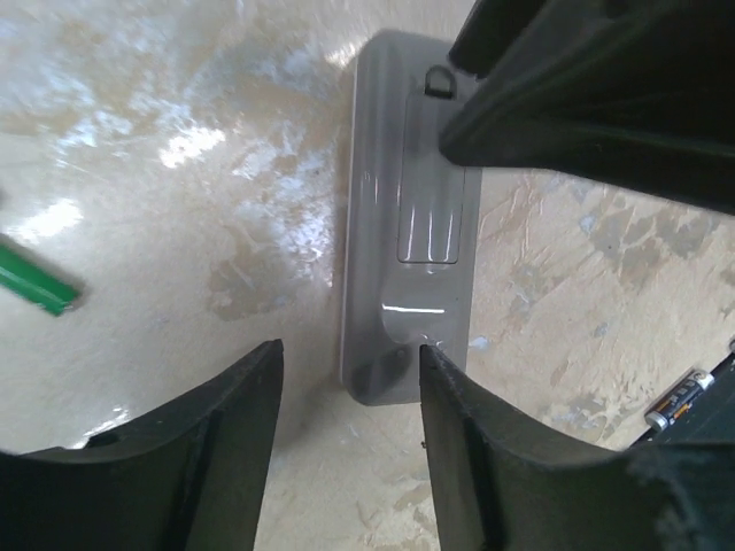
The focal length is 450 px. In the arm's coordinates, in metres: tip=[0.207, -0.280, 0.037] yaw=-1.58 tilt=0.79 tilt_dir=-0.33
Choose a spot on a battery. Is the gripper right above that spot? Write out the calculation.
Battery: at (678, 401)
Where the gripper would land: (339, 342)
Error right in the image ≈ 0.190 m
Error up in the image ≈ -0.050 m
Image right, in the arm's axes = (cos(yaw), sin(yaw)) = (cos(-1.58), sin(-1.58)) = (-0.009, -1.000)
Image up, in the arm's axes = (-sin(yaw), cos(yaw)) = (1.000, -0.009)
Move = error right × image right + error up × image up = 0.190 × (-0.009, -1.000) + (-0.050) × (1.000, -0.009) = (-0.052, -0.190) m
New position = tip + move = (0.207, -0.280) + (-0.052, -0.190) = (0.155, -0.470) m
Distance to move = √((-0.052)² + (-0.190)²) = 0.197 m
Lined up (within 0.02 m)? 0.197 ≥ 0.02, so no
